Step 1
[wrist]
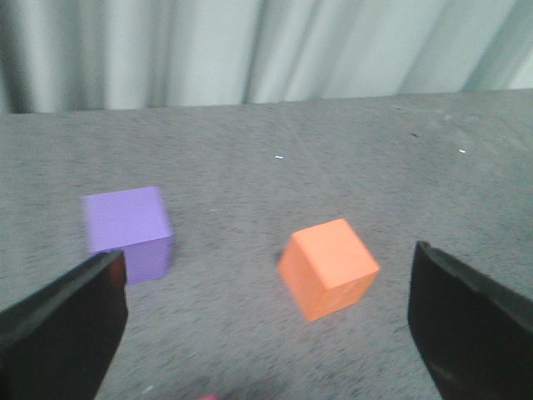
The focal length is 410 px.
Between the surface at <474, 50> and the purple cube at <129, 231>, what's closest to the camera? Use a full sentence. In this photo, of the surface at <474, 50> and the purple cube at <129, 231>, the one closer to the camera is the purple cube at <129, 231>.
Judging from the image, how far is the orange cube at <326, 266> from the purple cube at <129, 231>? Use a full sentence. The straight-line distance between the orange cube at <326, 266> and the purple cube at <129, 231> is 169 mm.
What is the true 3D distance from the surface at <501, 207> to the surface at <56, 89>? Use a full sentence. The distance of the surface at <501, 207> from the surface at <56, 89> is about 606 mm.
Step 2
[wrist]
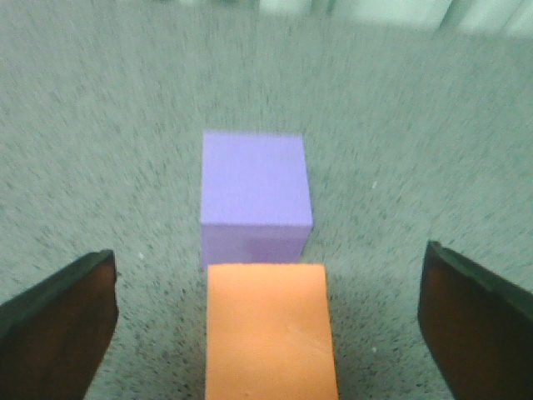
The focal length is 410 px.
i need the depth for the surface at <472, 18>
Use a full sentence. Looking through the camera, the surface at <472, 18> is about 438 mm away.
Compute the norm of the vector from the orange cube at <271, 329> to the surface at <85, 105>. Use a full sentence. The vector from the orange cube at <271, 329> to the surface at <85, 105> has a length of 234 mm.
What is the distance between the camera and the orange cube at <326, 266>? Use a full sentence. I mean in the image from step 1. The orange cube at <326, 266> appears at a camera distance of 353 mm.
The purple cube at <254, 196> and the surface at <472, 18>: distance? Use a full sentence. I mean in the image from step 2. The 3D distance between the purple cube at <254, 196> and the surface at <472, 18> comes to 361 mm.
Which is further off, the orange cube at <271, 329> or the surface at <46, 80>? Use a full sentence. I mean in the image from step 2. Out of the orange cube at <271, 329> and the surface at <46, 80>, the one further from the camera is the surface at <46, 80>.
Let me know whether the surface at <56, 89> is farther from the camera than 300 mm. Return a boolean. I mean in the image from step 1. true
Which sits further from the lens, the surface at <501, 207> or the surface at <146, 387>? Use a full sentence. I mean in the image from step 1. Of the surface at <146, 387> and the surface at <501, 207>, the more distant from the viewpoint is the surface at <501, 207>.
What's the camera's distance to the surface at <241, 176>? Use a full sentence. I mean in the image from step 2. By my estimate, the surface at <241, 176> is 227 mm from the camera.
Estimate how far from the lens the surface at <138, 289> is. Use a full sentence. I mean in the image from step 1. The distance from the camera to the surface at <138, 289> comes out to 366 mm.
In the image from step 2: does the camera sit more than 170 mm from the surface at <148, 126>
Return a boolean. true
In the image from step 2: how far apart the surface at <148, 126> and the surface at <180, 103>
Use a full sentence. The surface at <180, 103> lies at a distance from the surface at <148, 126> of about 34 mm.
